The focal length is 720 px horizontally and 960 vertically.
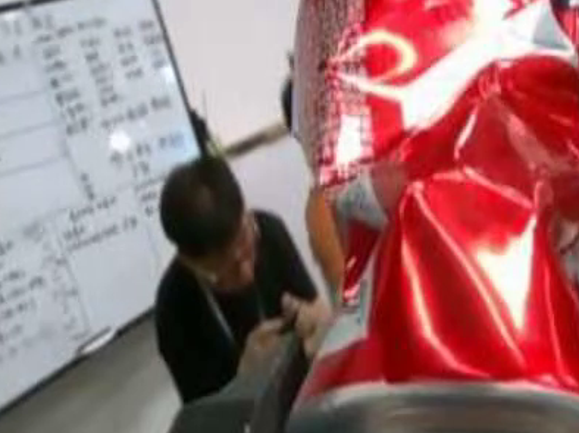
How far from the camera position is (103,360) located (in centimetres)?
257.6

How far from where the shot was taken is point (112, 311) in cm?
244.6

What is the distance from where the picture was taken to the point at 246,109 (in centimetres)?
299.6

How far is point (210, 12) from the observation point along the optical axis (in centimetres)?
294.1

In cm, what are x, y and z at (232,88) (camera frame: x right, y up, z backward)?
(-21.2, 37.3, -296.7)

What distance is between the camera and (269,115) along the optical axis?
3.091 metres

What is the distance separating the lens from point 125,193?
253.5 centimetres

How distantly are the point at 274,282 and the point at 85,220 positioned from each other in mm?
886

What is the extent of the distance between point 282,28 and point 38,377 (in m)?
1.574

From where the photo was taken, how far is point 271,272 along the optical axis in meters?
1.790

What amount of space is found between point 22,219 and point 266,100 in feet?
3.702

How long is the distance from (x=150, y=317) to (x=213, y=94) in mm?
721

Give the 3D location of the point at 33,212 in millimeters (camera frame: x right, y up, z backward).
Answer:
(-766, 1, -2309)

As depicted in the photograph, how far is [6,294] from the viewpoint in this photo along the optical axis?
2.219 metres

